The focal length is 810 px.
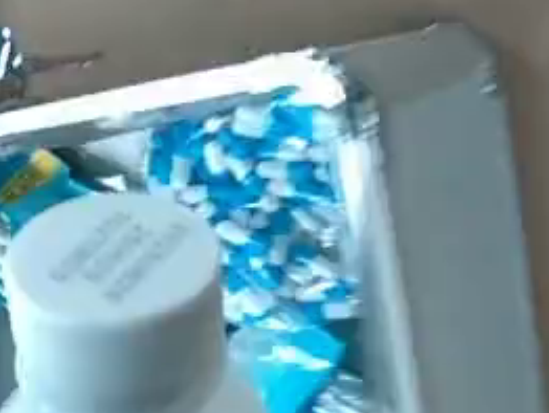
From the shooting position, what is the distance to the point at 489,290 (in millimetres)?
232

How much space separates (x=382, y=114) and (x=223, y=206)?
0.442 feet

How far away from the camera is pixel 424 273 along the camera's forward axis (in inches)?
7.24

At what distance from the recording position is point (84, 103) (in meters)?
0.19

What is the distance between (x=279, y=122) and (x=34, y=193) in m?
0.12

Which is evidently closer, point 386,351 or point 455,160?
point 386,351

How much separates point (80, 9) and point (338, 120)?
210 mm

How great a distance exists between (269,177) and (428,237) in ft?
0.36

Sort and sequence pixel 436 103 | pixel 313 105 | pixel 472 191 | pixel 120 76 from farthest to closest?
pixel 120 76 > pixel 472 191 > pixel 436 103 > pixel 313 105

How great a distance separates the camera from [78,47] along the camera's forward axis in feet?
1.13

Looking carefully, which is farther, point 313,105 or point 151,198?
point 313,105

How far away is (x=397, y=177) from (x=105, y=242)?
0.274 feet

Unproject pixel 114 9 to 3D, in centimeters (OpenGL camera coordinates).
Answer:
(-6.6, 8.1, -33.0)

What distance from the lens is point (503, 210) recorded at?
0.830 feet

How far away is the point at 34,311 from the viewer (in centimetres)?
9.6

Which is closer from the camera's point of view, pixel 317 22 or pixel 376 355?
pixel 376 355

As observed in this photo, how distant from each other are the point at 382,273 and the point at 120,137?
19.1 centimetres

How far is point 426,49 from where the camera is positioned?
219 millimetres

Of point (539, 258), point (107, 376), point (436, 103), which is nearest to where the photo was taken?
point (107, 376)

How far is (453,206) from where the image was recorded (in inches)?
8.19

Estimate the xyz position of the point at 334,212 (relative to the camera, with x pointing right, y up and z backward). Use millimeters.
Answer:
(20, -2, -288)

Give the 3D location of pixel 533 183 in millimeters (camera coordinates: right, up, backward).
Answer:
(83, 7, -271)

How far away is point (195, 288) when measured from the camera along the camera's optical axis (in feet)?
0.33
